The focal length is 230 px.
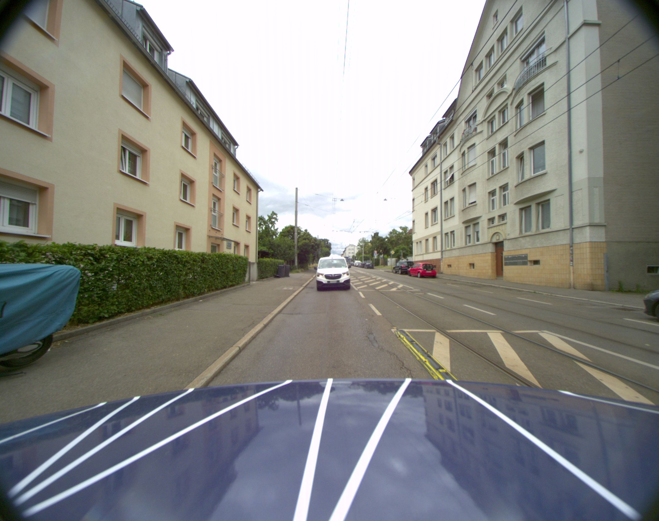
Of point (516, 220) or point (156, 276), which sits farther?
point (516, 220)

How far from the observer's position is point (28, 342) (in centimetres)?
278

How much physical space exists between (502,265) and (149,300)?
20106 millimetres

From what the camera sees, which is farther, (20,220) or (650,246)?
(650,246)

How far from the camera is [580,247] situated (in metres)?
11.2

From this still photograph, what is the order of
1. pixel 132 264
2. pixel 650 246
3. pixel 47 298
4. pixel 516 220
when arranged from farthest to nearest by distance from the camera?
pixel 516 220 > pixel 650 246 > pixel 132 264 > pixel 47 298

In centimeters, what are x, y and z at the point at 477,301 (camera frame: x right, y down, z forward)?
(562, 147, 886)

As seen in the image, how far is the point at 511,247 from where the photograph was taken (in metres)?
15.4

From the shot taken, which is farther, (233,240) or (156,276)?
(233,240)

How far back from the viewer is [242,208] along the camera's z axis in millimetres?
18901

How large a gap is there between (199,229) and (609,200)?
20.4 meters

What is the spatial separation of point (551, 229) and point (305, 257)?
89.0 ft

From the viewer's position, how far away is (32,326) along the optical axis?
283 cm

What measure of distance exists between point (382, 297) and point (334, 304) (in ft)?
7.87

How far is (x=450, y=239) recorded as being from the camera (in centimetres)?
2341

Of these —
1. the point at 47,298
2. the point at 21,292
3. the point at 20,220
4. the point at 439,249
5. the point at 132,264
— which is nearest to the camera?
the point at 21,292

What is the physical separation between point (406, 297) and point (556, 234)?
965 centimetres

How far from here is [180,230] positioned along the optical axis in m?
11.6

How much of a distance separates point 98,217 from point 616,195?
2099 cm

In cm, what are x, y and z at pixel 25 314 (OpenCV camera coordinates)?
(-362, 60, 274)

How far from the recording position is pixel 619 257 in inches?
422

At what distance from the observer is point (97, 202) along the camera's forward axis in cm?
727

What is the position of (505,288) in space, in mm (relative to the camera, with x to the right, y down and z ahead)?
(9637, 1418, 12765)
